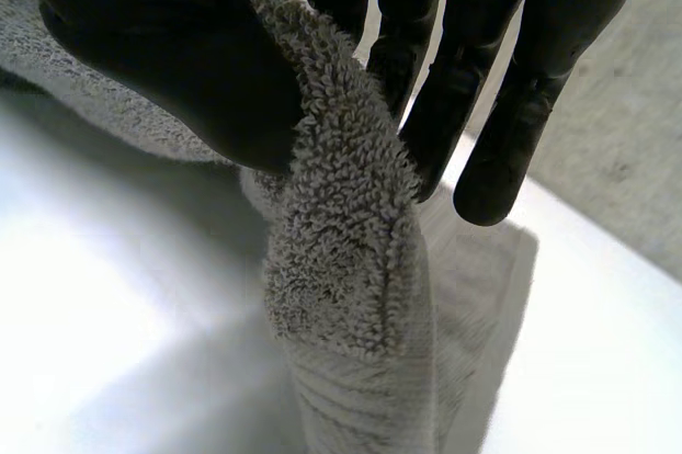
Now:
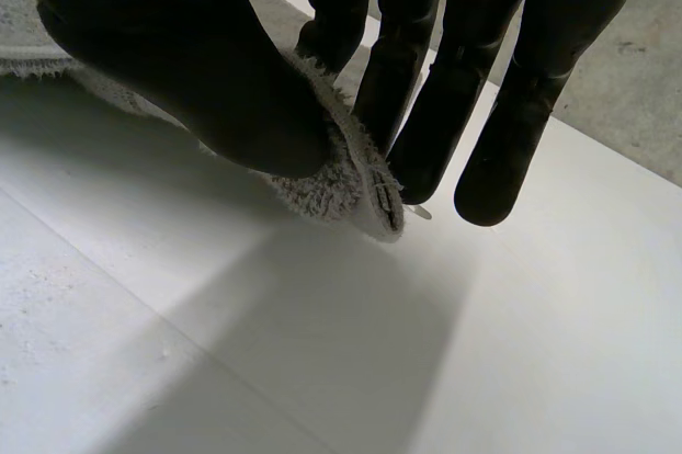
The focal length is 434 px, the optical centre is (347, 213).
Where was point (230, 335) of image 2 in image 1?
out of view
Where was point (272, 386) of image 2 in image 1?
out of view
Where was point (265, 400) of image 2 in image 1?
out of view
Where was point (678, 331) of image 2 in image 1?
out of view
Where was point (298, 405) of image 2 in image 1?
out of view
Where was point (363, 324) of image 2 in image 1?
out of view
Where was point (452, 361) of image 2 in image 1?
out of view
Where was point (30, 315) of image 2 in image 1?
out of view
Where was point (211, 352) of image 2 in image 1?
out of view
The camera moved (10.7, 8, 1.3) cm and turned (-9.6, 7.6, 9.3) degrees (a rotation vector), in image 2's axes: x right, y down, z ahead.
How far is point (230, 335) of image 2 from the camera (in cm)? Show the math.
In image 1: out of view, so can't triangulate
Estimated depth ≈ 14.9 cm
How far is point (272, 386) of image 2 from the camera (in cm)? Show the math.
In image 1: out of view, so can't triangulate
Estimated depth ≈ 14.1 cm
